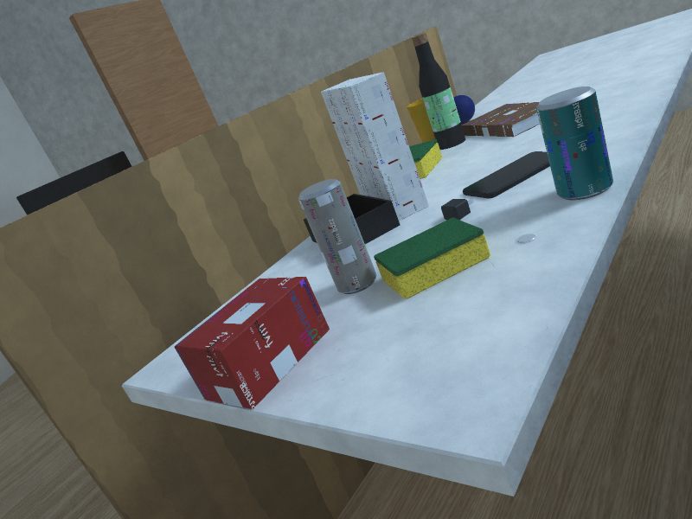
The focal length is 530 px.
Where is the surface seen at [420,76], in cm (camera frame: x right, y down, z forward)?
(15.3, -37.3, 108.4)

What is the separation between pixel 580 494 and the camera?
123.8 cm

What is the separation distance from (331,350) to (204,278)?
685 mm

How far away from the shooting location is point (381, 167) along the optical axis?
79.3 cm

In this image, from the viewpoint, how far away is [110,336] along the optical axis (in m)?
0.996

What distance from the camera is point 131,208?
1.040 m

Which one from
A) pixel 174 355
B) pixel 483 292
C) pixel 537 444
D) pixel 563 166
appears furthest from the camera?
pixel 537 444

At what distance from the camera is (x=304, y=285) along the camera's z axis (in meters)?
0.560

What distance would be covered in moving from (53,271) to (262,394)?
2.000 feet

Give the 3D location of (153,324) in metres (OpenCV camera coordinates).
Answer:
(-0.385, 0.131, 1.063)

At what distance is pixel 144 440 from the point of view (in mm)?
1035

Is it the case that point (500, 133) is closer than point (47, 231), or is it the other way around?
point (47, 231)

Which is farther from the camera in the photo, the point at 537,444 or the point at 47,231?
the point at 537,444

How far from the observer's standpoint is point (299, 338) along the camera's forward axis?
550 mm

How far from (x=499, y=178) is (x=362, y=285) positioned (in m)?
0.308

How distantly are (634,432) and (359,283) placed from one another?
3.521ft

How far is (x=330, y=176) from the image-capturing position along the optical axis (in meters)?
1.492
